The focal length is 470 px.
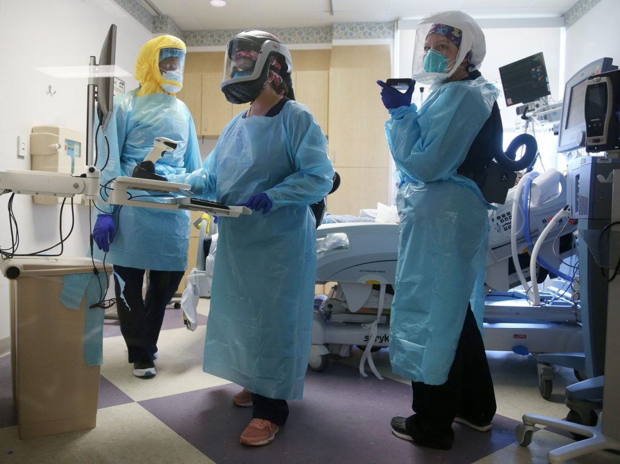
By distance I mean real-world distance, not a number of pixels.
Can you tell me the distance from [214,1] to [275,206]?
12.0ft

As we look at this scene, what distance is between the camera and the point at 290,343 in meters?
1.66

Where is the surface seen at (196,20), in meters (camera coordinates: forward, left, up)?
(4.88, 1.17, 2.19)

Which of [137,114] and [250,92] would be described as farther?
[137,114]

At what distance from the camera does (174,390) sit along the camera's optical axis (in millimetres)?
2090

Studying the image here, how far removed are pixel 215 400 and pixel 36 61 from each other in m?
2.39

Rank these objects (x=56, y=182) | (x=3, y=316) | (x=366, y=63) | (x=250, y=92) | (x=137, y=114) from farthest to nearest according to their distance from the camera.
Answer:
(x=366, y=63), (x=3, y=316), (x=137, y=114), (x=250, y=92), (x=56, y=182)

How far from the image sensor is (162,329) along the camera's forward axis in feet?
10.6

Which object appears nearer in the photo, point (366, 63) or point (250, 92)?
point (250, 92)

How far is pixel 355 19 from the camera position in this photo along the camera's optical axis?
15.6ft

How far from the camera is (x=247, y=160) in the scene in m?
1.70

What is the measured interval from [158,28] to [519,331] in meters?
4.37

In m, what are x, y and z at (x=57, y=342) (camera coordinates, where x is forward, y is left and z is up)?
(1.58, 0.84, -0.37)

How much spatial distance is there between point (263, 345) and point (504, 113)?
162 inches

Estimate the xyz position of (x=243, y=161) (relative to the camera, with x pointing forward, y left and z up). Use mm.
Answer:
(1710, 240, 255)

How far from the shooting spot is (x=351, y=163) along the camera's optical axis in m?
4.74

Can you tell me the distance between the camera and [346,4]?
14.6 feet

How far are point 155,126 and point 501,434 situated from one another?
1.96m

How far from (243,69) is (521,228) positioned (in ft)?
4.84

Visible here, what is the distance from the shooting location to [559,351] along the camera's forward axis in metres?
2.38

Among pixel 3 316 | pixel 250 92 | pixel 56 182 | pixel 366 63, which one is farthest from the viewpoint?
pixel 366 63

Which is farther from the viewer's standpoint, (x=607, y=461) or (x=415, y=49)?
(x=415, y=49)

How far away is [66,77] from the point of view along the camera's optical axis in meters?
3.27
